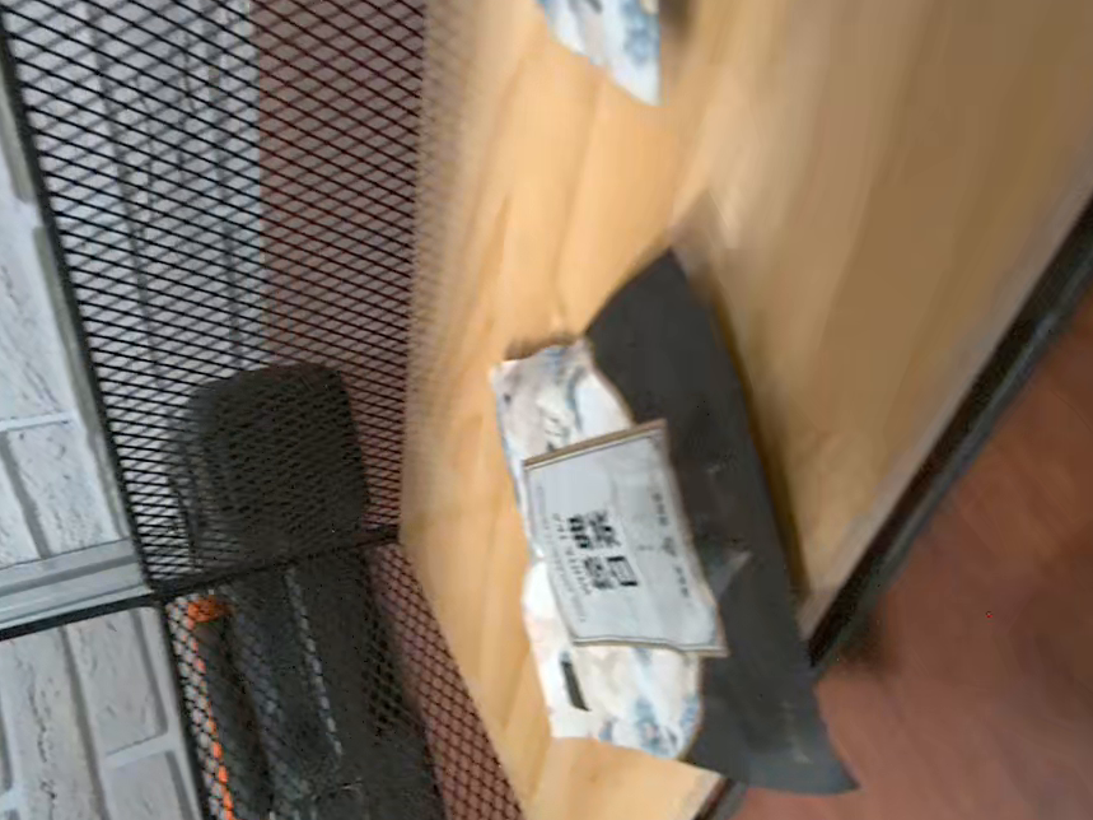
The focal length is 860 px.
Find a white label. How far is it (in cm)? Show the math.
Pixel: (610, 526)
Endpoints: (586, 442), (644, 644)
Size in the image = √((644 - 586)² + (644 - 442)²) = 210 px
True size ≈ 3.8 cm
Depth = focal length × true size / size in the image = 860 × 3.8 / 210 = 15.6 cm
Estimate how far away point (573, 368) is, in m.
0.164
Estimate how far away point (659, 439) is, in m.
0.144
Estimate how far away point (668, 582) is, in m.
0.151
